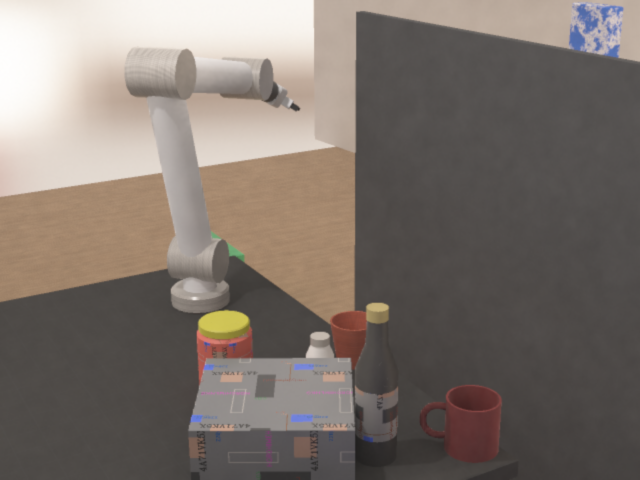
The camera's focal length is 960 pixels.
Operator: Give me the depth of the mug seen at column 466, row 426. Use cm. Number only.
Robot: 134
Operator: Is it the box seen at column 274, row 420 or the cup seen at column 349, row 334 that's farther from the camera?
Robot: cup
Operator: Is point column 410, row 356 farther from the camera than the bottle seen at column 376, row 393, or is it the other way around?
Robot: point column 410, row 356
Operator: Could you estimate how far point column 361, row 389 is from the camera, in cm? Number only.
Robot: 132
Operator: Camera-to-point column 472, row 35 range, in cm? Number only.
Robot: 179
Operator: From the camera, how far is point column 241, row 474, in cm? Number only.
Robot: 129
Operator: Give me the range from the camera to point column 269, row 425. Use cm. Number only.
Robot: 128
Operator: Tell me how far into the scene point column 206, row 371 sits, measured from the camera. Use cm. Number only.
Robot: 143
